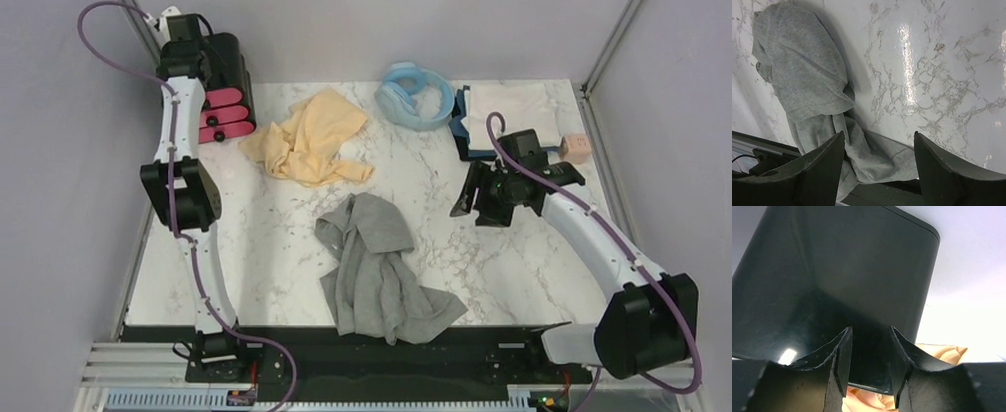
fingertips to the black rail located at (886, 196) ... 30 cm
